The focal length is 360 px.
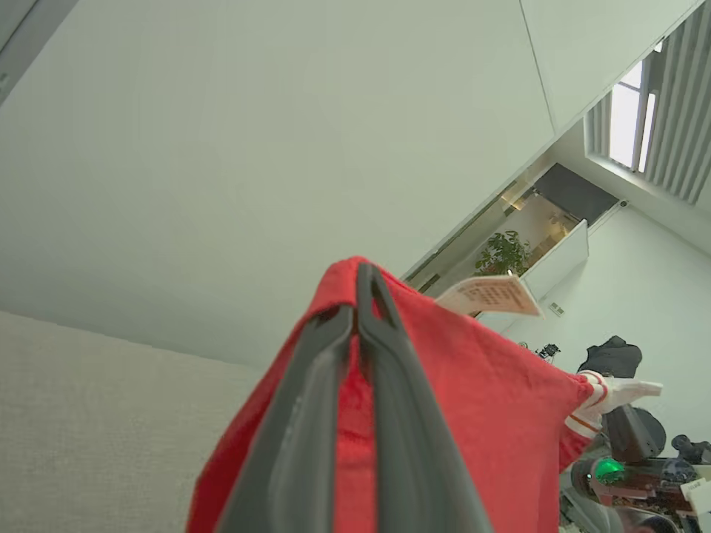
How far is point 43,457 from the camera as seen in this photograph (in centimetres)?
26.3

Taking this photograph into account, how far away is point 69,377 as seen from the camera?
1.071 feet

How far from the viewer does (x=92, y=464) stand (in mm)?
288

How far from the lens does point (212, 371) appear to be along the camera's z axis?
497mm

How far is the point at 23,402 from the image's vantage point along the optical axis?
279mm

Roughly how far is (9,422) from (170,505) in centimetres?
14.9

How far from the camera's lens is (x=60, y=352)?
0.338m

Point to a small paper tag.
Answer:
[489, 294]

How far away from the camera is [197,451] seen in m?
0.380

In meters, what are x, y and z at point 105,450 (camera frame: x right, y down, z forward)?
(-0.218, 0.161, 0.305)

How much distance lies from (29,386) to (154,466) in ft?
0.426

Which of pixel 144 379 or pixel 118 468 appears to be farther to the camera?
pixel 144 379

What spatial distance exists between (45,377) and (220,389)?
20.8cm

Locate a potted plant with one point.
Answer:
(503, 253)

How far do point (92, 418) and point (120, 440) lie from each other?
0.103 feet

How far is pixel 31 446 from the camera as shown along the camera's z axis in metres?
0.261

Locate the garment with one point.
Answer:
(482,400)

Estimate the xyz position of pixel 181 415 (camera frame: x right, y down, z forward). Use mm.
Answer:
(-194, 167, 399)
